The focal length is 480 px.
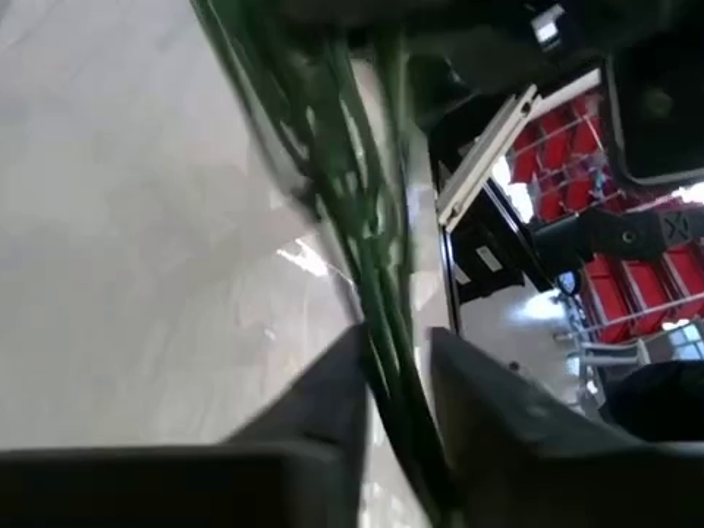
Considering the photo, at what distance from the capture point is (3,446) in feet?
0.274

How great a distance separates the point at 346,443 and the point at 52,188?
0.285ft

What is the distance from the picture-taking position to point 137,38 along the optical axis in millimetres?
141

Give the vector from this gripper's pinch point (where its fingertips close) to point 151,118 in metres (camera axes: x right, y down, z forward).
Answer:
(-0.067, -0.061, 0.024)

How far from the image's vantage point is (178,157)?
5.36 inches

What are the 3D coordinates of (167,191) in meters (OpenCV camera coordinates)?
(-0.050, -0.020, 0.129)

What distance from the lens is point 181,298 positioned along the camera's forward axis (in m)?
0.121

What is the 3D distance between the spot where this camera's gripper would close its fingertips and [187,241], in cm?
6.4

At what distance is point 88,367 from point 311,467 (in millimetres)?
76

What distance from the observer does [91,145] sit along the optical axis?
0.115 meters

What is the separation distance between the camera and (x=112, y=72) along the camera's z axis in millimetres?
129

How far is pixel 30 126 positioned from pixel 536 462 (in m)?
0.119

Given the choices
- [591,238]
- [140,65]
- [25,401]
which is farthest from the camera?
[591,238]

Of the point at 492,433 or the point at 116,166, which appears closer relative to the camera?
the point at 492,433

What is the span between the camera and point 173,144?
13.7 centimetres

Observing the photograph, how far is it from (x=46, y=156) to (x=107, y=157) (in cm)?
1.4

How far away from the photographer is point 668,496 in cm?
3.6

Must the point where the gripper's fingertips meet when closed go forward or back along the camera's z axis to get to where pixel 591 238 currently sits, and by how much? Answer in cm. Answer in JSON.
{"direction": "forward", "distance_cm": 46.6}

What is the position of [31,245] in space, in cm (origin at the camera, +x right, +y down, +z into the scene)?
(-6.5, -0.4, 9.7)

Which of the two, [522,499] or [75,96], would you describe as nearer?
[522,499]

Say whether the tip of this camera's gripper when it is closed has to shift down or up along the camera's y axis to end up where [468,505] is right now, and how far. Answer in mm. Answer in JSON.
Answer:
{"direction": "down", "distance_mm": 21}

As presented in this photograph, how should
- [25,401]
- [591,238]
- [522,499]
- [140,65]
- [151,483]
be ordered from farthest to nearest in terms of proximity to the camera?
[591,238] → [140,65] → [25,401] → [522,499] → [151,483]

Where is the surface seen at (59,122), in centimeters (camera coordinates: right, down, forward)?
(-6.8, -3.3, 11.1)

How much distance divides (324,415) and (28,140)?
0.091 meters

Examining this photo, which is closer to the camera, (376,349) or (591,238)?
(376,349)

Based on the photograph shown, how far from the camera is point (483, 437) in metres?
0.071

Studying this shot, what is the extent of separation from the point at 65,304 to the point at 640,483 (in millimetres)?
103
